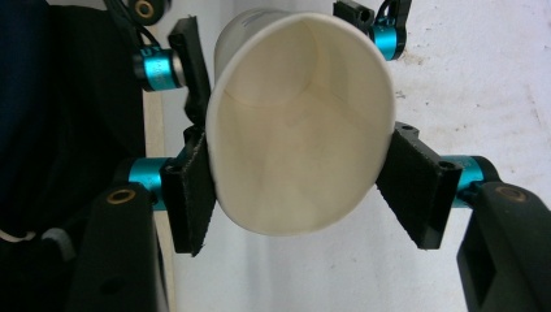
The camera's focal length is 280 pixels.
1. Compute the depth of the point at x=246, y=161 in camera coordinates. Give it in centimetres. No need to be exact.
11 cm
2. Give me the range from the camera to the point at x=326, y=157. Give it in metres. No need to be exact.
0.11 m
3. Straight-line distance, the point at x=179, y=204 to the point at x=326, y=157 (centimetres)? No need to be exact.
6 cm
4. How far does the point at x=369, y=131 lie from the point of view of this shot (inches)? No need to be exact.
4 in
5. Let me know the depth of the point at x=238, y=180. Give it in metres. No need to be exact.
0.10 m
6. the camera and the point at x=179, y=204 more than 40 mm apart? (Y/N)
Y
